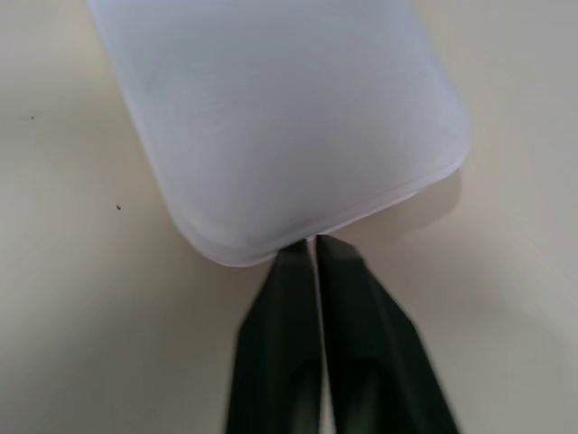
The camera sees the point at 433,171 at a depth of 10.2 centimetres.
From the look of it, the point at 140,128 is 9.0 centimetres from the camera.
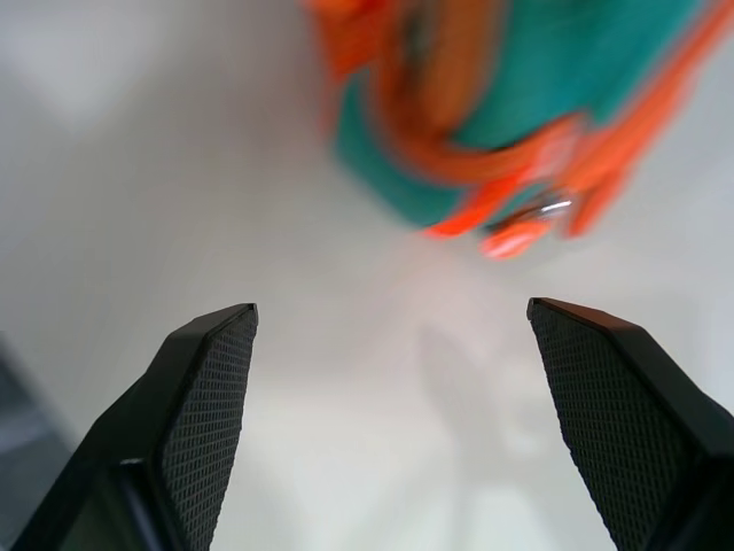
The camera sees the point at 166,365 at a depth of 7.0 centimetres.
From the look of it, the point at 608,471 is 7.4 centimetres from the camera.
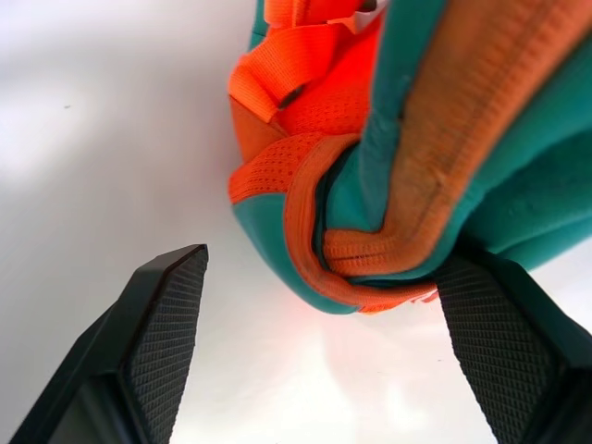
The camera sees the point at 273,197 at a depth of 10.3 centimetres.
From the look of it, the point at 400,92 is 6.3 centimetres from the camera.
